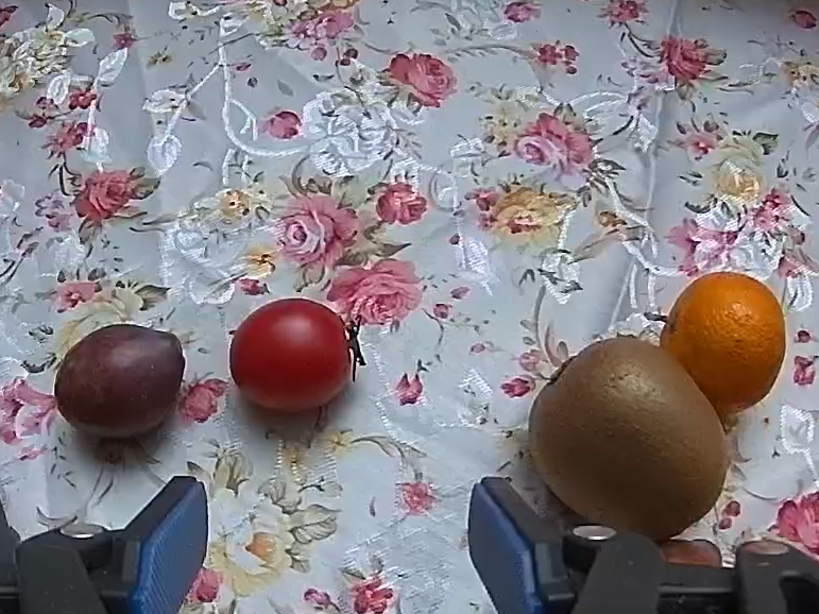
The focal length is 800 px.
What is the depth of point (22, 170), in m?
0.289
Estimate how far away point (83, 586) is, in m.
0.084
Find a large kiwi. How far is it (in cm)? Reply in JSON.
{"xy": [630, 439], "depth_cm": 18.8}
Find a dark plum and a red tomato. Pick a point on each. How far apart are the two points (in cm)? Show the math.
Dark plum: pixel (120, 380), depth ≈ 22.3 cm
Red tomato: pixel (292, 354), depth ≈ 22.5 cm
Gap across the image ≈ 5.1 cm
Depth gap = 22.5 - 22.3 = 0.2 cm
Distance = sqrt(gap across the image^2 + depth gap^2) = sqrt(5.1^2 + 0.2^2) = 5.1 cm
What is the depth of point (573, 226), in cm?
26.0
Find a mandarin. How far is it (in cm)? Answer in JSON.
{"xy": [726, 341], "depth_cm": 20.4}
